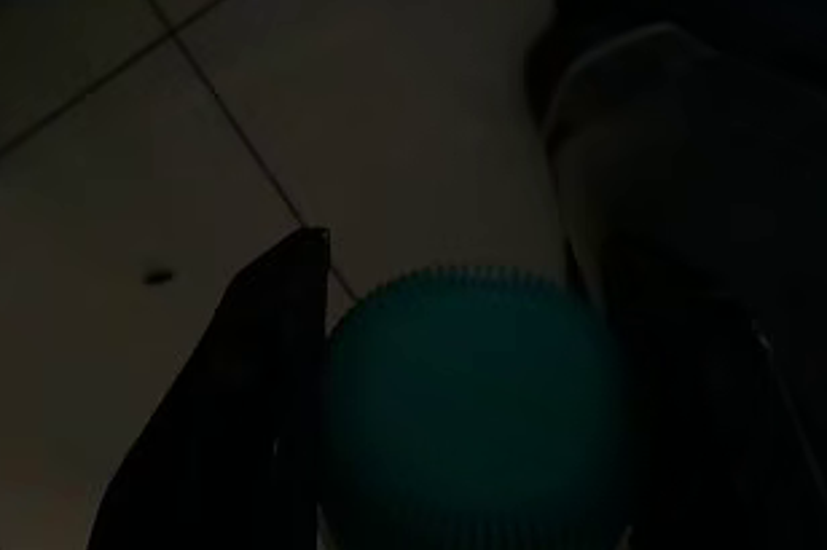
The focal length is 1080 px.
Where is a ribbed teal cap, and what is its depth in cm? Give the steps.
Pixel: (473, 419)
Endpoints: (323, 450), (624, 450)
Size in pixels = 624 - 323 = 301 px
Physical size ≈ 2.5 cm
Distance = focal length * physical size / size in pixels = 1080 * 2.5 / 301 = 9.0 cm
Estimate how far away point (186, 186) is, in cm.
62.6
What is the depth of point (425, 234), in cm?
62.0
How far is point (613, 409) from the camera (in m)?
0.088
